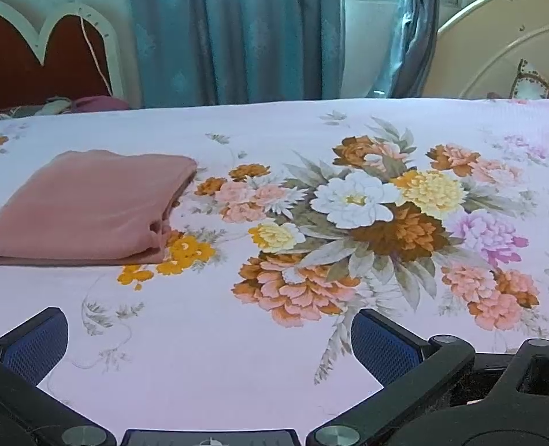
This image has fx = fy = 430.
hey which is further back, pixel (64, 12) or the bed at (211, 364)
pixel (64, 12)
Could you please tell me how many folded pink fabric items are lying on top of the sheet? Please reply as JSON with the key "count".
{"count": 1}
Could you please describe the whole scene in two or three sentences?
A folded, dusty-pink cloth item lies on the left side of a bed covered with a pale sheet printed with colorful flowers and leaves. Blue curtains hang in the background, and part of a brown panel with a scalloped, light-colored border is visible at the upper left. The dark fingers of a gripper reach in from the bottom of the view.
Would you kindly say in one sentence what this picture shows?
The picture shows a gripper's view of a bed with a floral sheet and a folded pink piece of fabric resting on it.
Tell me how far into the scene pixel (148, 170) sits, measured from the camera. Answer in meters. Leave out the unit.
0.603
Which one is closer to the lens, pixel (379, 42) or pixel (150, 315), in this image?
pixel (150, 315)
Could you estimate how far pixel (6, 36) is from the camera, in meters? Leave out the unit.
1.583
